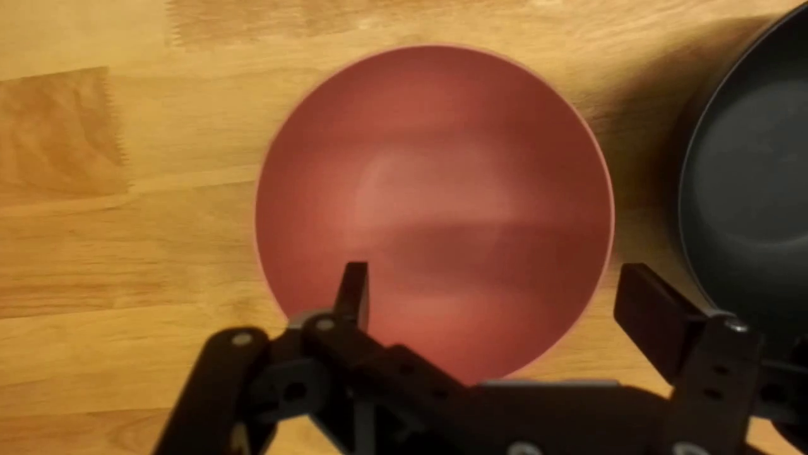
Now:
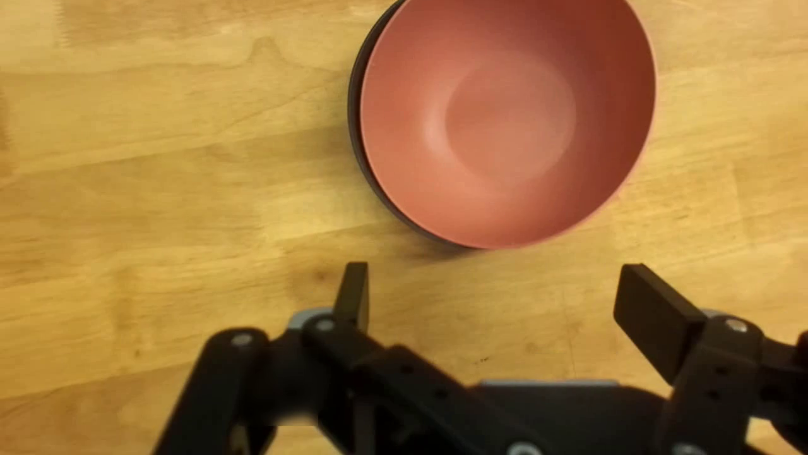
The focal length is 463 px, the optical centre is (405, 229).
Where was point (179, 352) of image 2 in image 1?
hidden
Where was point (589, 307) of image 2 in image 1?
hidden
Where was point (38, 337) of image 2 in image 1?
[166, 358]
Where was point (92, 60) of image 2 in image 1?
[207, 62]
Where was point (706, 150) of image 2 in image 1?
out of view
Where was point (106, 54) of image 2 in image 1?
[223, 54]
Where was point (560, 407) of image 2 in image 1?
on the gripper
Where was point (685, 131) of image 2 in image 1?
out of view
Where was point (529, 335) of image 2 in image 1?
hidden
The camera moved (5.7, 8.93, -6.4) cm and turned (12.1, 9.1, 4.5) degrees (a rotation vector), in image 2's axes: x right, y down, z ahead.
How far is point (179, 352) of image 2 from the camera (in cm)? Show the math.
Match in image 1: hidden, so can't triangulate
Estimated depth: about 33.7 cm
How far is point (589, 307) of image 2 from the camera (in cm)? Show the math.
Match in image 1: hidden, so can't triangulate
Estimated depth: about 36.3 cm
